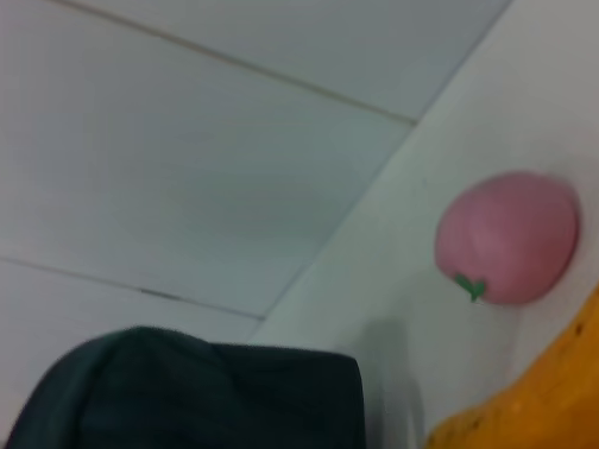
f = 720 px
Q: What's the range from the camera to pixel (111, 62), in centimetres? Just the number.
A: 54.4
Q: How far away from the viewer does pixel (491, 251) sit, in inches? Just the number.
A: 13.1
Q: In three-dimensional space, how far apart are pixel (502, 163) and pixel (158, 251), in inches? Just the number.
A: 16.9
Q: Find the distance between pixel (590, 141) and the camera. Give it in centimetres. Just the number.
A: 34.5
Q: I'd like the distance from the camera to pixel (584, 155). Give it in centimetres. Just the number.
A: 34.6
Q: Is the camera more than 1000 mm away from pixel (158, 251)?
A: no
